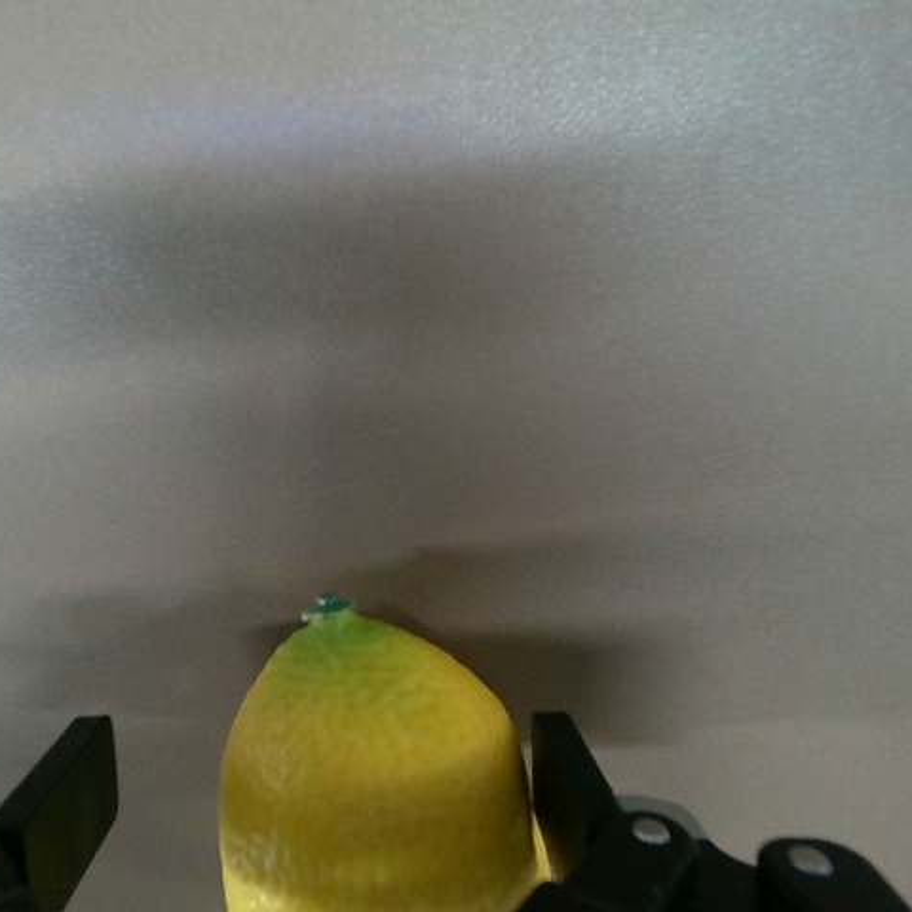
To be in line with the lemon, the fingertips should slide 11 mm to the right.
